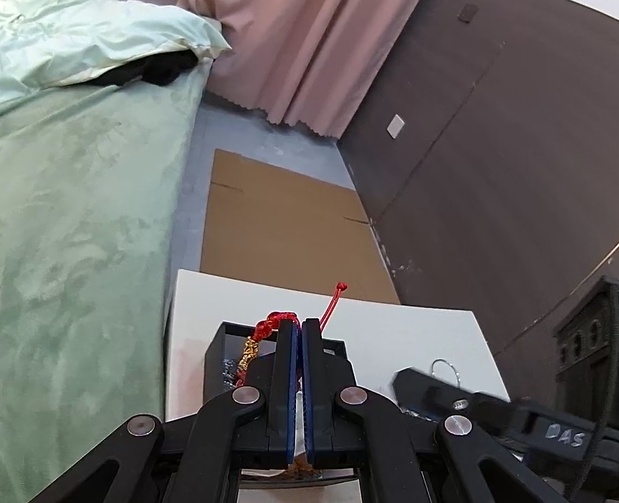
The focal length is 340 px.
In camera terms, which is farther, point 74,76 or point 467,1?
point 467,1

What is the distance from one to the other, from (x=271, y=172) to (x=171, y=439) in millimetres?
1354

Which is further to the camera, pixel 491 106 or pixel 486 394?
pixel 491 106

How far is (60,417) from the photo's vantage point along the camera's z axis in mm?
171

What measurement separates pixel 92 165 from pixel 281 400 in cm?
40.2

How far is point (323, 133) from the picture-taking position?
5.637 feet

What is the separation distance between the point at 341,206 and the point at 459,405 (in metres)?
1.32

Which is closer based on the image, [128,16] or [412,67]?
[128,16]

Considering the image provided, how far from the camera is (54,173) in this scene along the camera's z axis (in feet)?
1.01

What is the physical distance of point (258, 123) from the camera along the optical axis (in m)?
1.64

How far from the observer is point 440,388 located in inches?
5.79

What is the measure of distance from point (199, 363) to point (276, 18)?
1.46 meters

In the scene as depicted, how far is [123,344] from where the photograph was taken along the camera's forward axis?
240 mm

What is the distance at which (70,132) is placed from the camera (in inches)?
14.23

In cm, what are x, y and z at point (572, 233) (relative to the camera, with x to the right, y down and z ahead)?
(63.5, -3.6, 62.9)

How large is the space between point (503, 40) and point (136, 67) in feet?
3.69

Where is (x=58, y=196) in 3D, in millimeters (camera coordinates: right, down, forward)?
(-276, -58, 292)

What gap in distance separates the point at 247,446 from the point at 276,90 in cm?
164.9

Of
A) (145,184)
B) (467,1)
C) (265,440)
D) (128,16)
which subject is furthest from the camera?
(467,1)

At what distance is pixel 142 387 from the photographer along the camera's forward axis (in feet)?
0.74

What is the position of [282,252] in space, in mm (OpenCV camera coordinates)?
(-85, 2, 1070)

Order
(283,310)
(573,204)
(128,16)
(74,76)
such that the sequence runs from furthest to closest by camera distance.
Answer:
1. (573,204)
2. (128,16)
3. (74,76)
4. (283,310)

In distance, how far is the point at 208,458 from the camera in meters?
0.06
